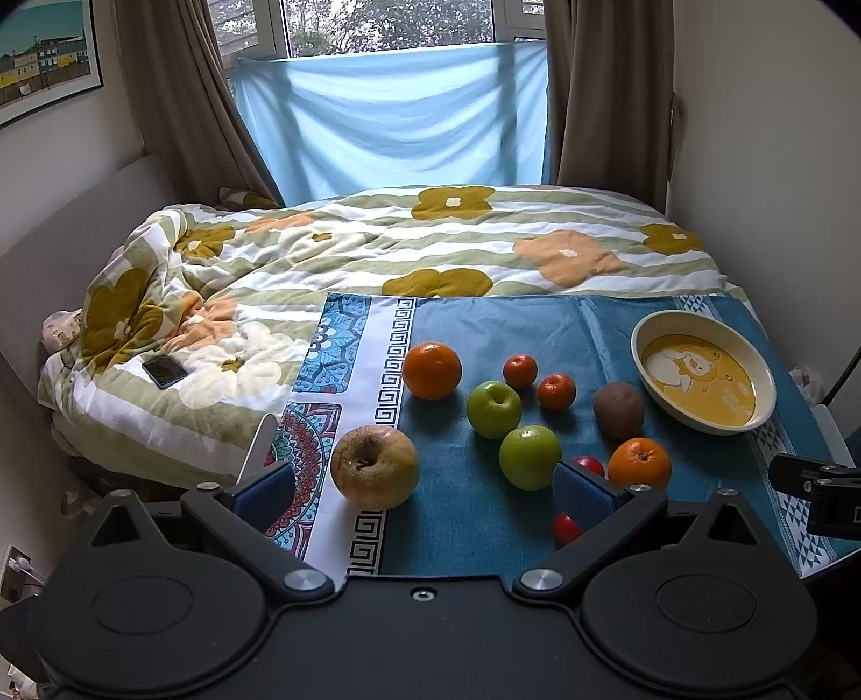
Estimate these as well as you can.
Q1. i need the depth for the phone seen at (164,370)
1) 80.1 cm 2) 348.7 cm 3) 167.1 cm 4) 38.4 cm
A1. 1

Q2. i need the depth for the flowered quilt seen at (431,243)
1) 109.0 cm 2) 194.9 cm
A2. 1

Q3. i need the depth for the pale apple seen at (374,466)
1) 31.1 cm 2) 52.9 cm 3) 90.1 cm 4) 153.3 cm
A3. 1

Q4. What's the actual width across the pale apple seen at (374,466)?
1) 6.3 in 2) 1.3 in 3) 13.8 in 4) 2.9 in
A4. 4

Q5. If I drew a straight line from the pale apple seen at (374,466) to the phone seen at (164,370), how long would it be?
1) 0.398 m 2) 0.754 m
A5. 2

